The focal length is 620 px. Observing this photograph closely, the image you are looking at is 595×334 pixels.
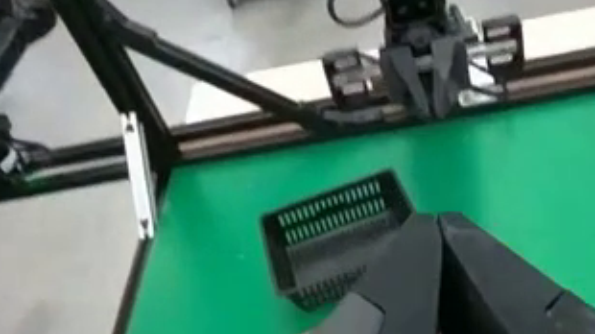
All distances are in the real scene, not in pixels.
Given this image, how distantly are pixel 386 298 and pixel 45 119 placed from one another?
2847 millimetres

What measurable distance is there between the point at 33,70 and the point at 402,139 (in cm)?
270.0

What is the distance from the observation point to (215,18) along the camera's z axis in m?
2.896

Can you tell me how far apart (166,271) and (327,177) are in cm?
21.5

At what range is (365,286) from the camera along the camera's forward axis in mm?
76

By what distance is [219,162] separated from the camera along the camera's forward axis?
0.849 meters

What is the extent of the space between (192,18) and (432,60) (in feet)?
8.410

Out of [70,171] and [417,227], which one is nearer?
[417,227]

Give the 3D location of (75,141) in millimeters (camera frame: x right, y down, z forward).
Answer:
(-855, -105, 2547)

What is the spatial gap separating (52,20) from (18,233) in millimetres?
1464

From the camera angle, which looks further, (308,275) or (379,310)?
(308,275)

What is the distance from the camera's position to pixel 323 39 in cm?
251.0

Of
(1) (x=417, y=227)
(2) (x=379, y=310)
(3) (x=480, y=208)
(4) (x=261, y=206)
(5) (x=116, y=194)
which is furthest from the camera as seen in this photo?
(5) (x=116, y=194)

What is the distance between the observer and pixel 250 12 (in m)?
2.857

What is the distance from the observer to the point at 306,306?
24.78 inches

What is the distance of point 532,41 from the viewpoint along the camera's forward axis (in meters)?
0.836

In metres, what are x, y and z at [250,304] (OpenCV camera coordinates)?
(-0.046, 0.142, 0.668)

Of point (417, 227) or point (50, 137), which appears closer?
point (417, 227)

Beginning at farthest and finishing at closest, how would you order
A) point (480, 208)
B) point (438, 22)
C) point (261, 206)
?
point (261, 206) > point (480, 208) > point (438, 22)

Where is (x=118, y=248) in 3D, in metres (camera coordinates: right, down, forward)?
(-0.570, 0.260, 2.111)

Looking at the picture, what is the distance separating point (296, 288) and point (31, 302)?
1.665 metres

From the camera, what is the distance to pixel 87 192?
236.2cm

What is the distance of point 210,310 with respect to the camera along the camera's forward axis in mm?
678
